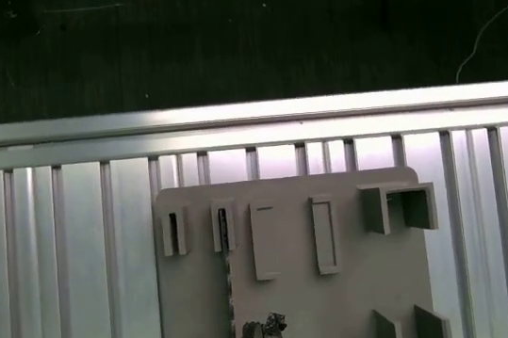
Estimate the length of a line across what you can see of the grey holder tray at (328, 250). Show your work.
Real size ≈ 20.9 cm
Edges: (160, 301), (428, 279)
Apparent size = √((428 − 160)² + (301 − 279)²) = 269 px
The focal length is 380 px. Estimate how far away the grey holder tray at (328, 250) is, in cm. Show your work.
Depth = focal length × real size / apparent size = 380 × 20.9 / 269 = 29.5 cm
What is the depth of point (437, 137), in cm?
30.2
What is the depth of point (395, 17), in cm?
114.3
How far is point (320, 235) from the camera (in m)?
0.281
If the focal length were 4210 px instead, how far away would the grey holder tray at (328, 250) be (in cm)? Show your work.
Depth = focal length × real size / apparent size = 4210 × 20.9 / 269 = 327.1 cm
